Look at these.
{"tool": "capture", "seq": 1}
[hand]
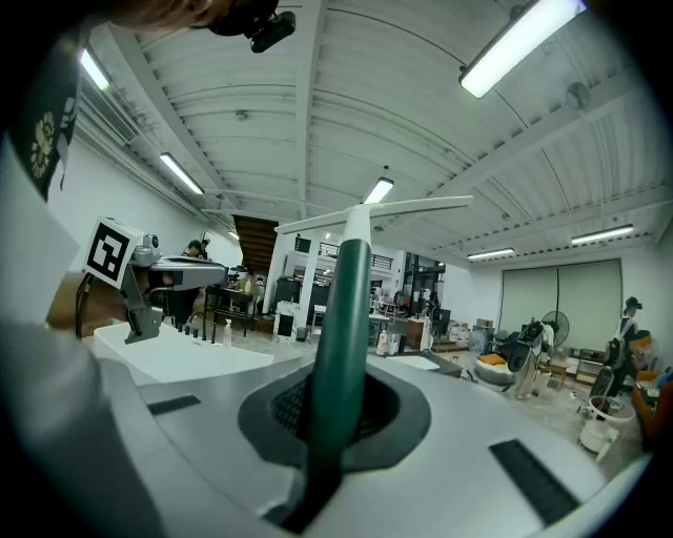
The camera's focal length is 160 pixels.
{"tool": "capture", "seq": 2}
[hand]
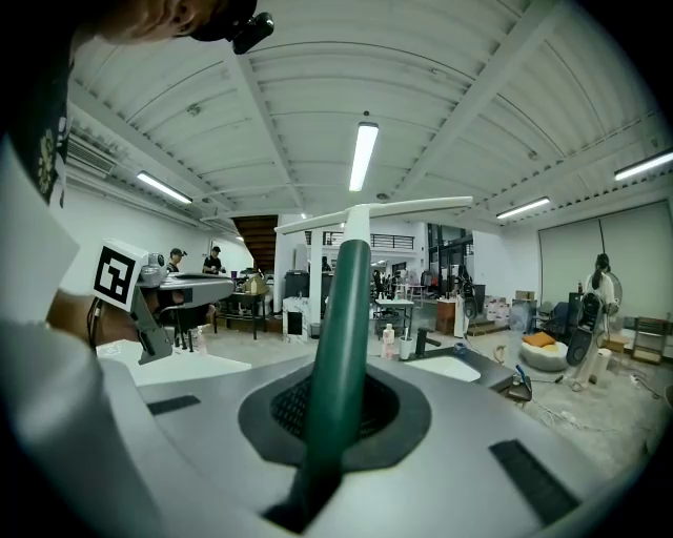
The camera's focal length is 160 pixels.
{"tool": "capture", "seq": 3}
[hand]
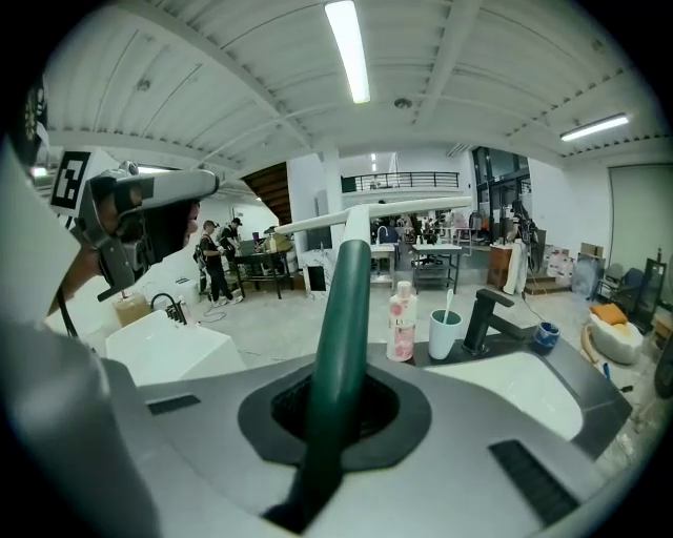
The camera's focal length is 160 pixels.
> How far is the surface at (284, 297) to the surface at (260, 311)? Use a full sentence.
Taking depth into account, the surface at (284, 297) and the surface at (260, 311) are 0.57 m apart.
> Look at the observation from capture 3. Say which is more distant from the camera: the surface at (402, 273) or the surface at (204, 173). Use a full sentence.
From the camera's viewpoint, the farther of the surface at (402, 273) and the surface at (204, 173) is the surface at (402, 273).
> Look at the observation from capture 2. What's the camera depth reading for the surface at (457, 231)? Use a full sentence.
The camera is separated from the surface at (457, 231) by 5.38 m.
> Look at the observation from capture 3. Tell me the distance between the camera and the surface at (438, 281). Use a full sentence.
The estimated depth of the surface at (438, 281) from the camera is 2.64 m.
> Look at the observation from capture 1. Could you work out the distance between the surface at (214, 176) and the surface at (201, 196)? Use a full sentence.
The straight-line distance between the surface at (214, 176) and the surface at (201, 196) is 1.44 m.
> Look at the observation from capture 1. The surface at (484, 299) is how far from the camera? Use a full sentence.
The camera sees the surface at (484, 299) at a depth of 3.89 m.
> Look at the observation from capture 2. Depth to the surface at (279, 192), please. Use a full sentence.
The surface at (279, 192) has a depth from the camera of 2.94 m.
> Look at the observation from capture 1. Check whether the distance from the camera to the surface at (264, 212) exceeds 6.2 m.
No
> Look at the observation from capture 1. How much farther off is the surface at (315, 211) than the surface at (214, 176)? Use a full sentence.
The range offset of the surface at (315, 211) beyond the surface at (214, 176) is 1.34 m.
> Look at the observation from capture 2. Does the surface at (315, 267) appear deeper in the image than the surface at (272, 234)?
No
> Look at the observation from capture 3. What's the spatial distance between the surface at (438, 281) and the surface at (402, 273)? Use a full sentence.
Measured point to point, the surface at (438, 281) and the surface at (402, 273) are 0.69 m apart.
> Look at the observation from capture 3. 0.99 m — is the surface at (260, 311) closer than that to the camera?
No
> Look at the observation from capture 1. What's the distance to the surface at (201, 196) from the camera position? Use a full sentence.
As far as I can tell, the surface at (201, 196) is 2.99 m from the camera.
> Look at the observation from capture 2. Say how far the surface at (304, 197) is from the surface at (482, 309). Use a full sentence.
The estimated distance from the surface at (482, 309) to the surface at (304, 197) is 5.93 m.
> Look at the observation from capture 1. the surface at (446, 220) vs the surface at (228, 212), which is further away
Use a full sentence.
Depth comparison of the surface at (446, 220) and the surface at (228, 212): the farther is the surface at (228, 212).
